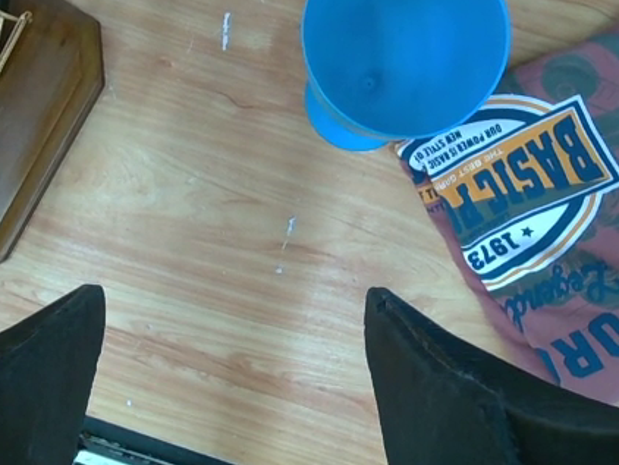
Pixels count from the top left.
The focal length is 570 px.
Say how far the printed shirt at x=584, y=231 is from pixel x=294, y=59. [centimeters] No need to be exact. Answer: 22 centimeters
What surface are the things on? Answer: A light wood-grain surface
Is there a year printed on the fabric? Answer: Yes, 1973
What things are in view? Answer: A blue goblet, printed fabric, a brown wooden object, and a dark-edged object
